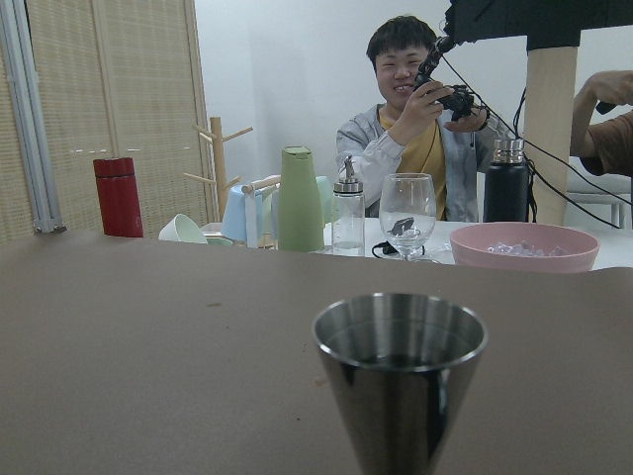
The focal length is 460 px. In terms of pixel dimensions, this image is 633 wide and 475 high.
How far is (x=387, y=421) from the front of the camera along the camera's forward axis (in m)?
0.113

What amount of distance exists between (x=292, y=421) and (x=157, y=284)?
298mm

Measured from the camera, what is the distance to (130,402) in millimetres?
296

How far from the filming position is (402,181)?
60.5 cm

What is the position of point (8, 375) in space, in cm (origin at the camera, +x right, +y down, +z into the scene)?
(-22.5, 9.9, 33.4)

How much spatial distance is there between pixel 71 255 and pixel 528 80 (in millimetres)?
942

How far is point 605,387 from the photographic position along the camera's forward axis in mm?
288

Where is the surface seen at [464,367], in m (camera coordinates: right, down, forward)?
(0.035, 0.031, 0.110)

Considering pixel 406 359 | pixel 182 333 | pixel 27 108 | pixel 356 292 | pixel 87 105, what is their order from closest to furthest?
pixel 406 359 → pixel 182 333 → pixel 356 292 → pixel 27 108 → pixel 87 105

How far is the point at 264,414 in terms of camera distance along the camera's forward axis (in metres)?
0.278

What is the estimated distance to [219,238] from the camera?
88.0 centimetres

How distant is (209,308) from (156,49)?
60.73 inches

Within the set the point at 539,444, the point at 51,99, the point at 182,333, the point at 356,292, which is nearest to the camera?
the point at 539,444

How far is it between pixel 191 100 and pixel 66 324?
159.6cm

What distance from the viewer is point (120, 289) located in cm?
50.4

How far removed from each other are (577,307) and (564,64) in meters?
0.744

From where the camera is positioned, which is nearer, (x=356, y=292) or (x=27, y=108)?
(x=356, y=292)

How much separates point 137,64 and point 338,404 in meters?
1.766

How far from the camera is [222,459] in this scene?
0.794 ft

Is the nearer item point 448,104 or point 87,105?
point 448,104

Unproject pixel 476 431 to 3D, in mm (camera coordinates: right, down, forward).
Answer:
(88, 106, 254)

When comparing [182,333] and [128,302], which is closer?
[182,333]

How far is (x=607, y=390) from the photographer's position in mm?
285
